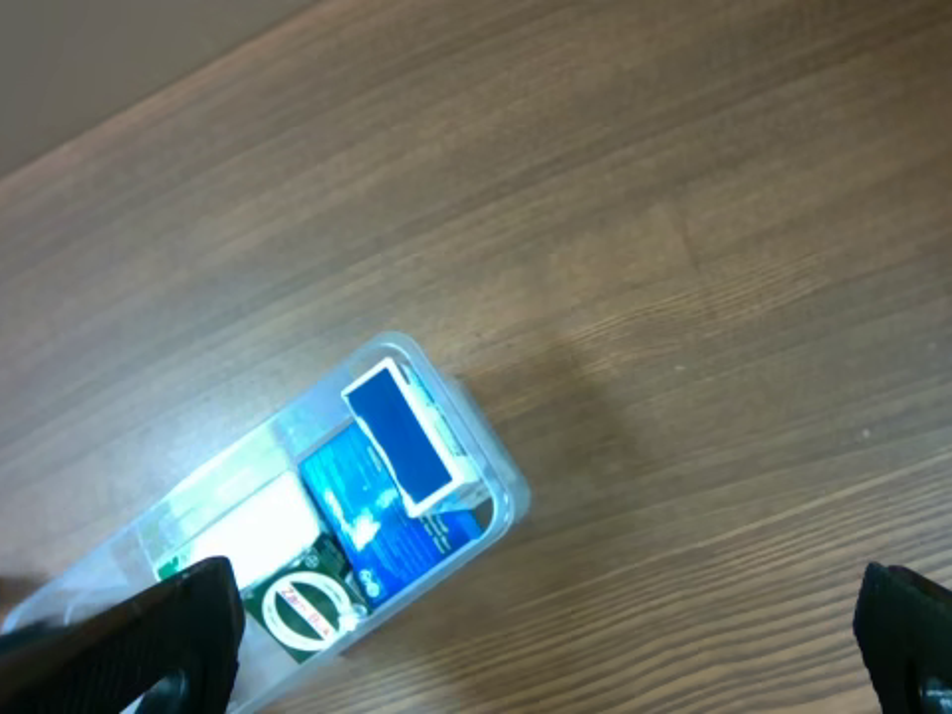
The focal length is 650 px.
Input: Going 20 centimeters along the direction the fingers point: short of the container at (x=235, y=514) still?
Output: Yes
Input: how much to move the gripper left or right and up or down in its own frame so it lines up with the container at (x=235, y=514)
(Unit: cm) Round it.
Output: Shift 23 centimeters to the left and 21 centimeters down.
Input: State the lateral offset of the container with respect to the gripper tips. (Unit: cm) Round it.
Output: 23 centimeters to the left, more or less.
